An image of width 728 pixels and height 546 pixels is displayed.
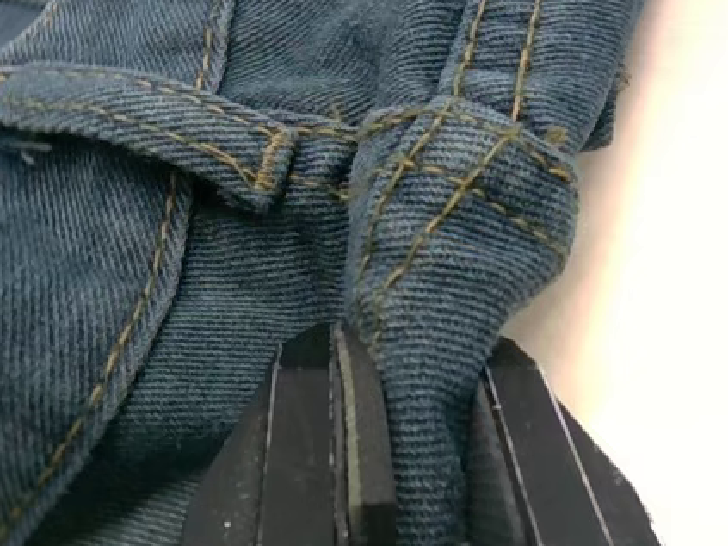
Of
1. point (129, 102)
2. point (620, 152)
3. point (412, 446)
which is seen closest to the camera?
point (412, 446)

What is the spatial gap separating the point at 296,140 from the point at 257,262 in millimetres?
19

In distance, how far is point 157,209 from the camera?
99 millimetres

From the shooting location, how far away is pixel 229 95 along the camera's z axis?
0.353 ft

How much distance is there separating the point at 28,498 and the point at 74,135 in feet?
0.162

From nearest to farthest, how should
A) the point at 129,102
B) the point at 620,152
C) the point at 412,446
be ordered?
the point at 412,446, the point at 129,102, the point at 620,152

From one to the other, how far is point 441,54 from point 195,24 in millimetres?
39

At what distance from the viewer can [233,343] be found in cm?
9.7

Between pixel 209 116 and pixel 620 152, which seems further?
pixel 620 152

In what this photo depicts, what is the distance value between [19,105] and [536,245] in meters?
0.072

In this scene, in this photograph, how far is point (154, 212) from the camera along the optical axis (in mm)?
98

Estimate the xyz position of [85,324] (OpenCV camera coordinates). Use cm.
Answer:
(-3.7, 0.7, 9.0)

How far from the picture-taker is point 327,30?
0.115 metres

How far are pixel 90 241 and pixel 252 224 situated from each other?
0.023 m

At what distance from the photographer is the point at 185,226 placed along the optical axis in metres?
0.099

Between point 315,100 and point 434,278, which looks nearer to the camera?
point 434,278

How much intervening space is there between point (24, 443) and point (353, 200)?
5.3 centimetres

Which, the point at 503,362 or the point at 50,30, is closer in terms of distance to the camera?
the point at 503,362

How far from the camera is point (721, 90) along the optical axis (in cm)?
13.3

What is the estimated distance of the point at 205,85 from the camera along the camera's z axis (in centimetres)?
10.5

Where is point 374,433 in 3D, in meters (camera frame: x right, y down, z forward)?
(0.001, 0.016, 0.066)

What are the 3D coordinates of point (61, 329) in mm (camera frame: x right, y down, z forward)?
(-40, 7, 88)

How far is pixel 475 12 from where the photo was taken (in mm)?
100
